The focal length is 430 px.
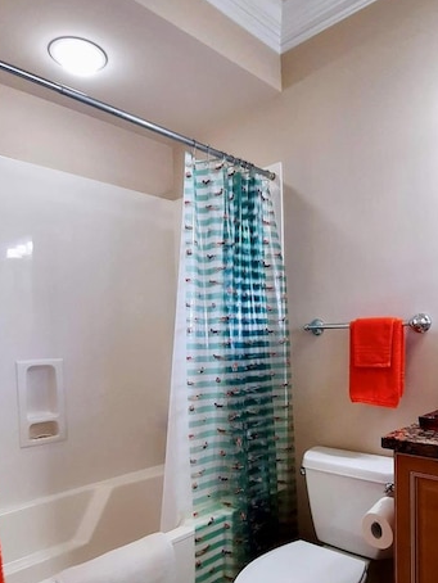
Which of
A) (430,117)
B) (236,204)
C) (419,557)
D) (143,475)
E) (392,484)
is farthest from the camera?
(143,475)

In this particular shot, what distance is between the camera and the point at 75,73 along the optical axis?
2.06 m

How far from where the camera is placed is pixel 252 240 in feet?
6.40

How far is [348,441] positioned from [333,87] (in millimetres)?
1508

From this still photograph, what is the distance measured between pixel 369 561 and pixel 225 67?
2075 millimetres

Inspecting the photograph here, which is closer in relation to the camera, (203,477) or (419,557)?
(419,557)

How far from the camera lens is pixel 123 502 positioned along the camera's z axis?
7.08ft

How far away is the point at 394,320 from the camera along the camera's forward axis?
1.54 meters

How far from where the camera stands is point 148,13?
1689 millimetres

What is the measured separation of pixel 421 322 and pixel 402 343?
0.34 ft

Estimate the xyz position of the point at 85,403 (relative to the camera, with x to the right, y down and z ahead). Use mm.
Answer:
(-674, 596, 2228)

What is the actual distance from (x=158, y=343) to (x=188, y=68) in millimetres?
1382

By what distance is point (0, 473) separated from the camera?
6.28ft

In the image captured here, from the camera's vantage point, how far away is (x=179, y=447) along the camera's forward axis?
64.2 inches

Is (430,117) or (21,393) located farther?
(21,393)

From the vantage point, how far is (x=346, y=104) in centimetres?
188

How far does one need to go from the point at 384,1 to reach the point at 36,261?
72.1 inches

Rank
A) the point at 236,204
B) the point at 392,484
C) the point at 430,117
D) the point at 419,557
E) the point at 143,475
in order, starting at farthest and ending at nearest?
the point at 143,475, the point at 236,204, the point at 430,117, the point at 392,484, the point at 419,557

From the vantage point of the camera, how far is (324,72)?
1.97 m

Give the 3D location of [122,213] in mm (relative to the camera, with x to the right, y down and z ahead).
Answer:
(-507, -395, 2490)

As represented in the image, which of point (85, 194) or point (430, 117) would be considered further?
point (85, 194)

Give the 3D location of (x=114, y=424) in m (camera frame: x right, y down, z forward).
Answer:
(-0.55, 0.73, 2.31)

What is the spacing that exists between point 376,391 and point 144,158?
1.88 meters
